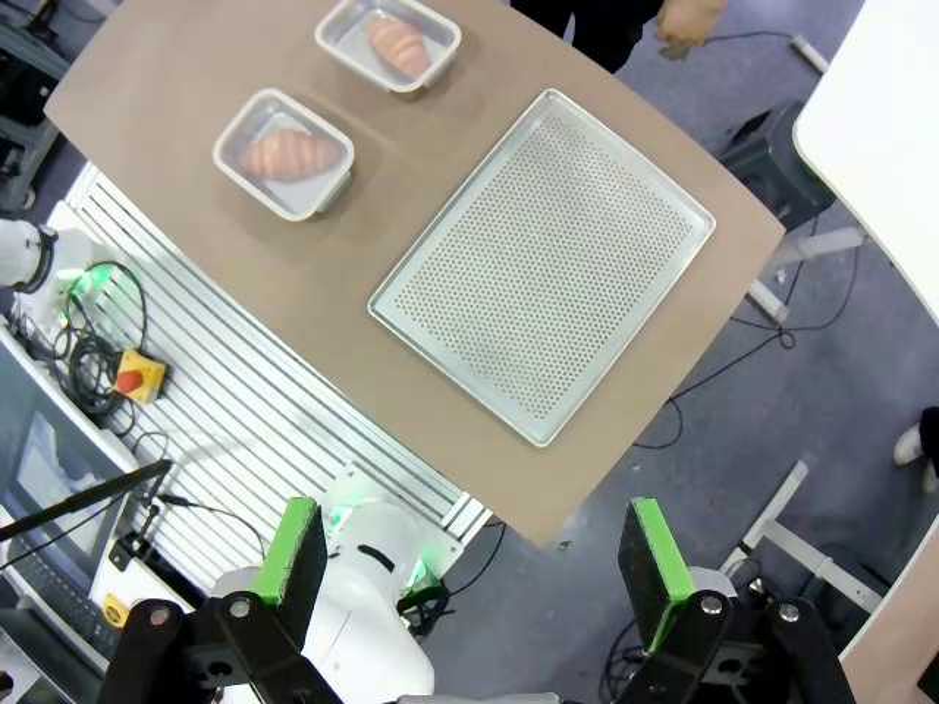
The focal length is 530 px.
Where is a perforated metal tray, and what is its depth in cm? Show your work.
Position in the image: (542, 266)
Edges: (456, 194), (632, 337)
Size in pixels = sqrt((632 - 456)^2 + (337 - 194)^2) = 227 px
Real size ≈ 30.6 cm
Depth = focal length * real size / size in pixels = 530 * 30.6 / 227 = 71.4 cm
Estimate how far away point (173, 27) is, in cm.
68.6
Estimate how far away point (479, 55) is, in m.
0.68
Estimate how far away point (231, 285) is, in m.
0.71
